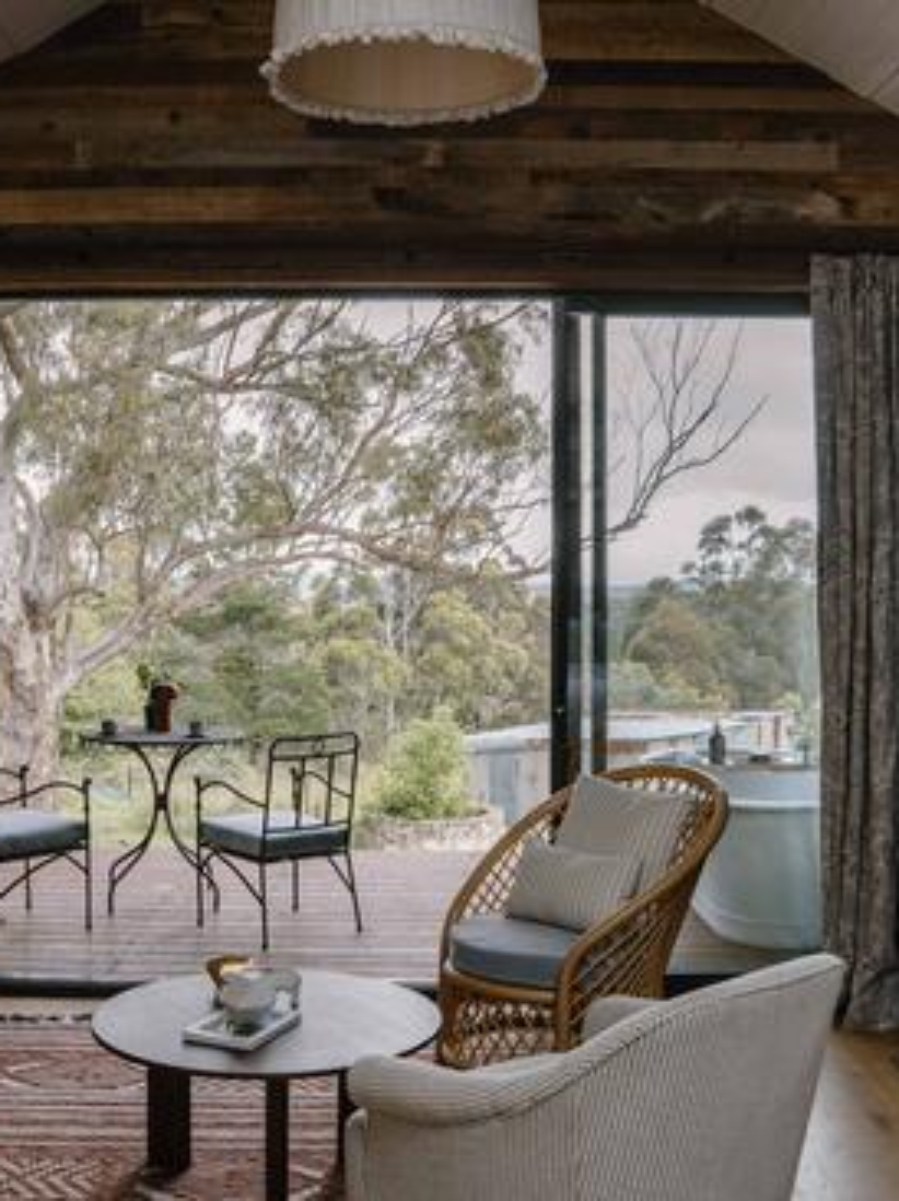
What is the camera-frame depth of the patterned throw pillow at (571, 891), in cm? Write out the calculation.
Edge pixels: (515, 872), (632, 893)
Real size parallel to the image plane ≈ 31.2 cm
Size in the image = √((632 − 515)² + (893 − 872)²) = 119 px
Focal length ≈ 1500 px
Depth = focal length × real size ÷ size in the image = 1500 × 31.2 ÷ 119 = 393.3 cm
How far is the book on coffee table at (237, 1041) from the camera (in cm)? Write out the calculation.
Edge pixels: (182, 1031), (299, 1024)
Real size parallel to the image plane ≈ 24.1 cm
Size in the image = √((299 − 182)² + (1031 − 1024)²) = 117 px
Depth = focal length × real size ÷ size in the image = 1500 × 24.1 ÷ 117 = 309.0 cm
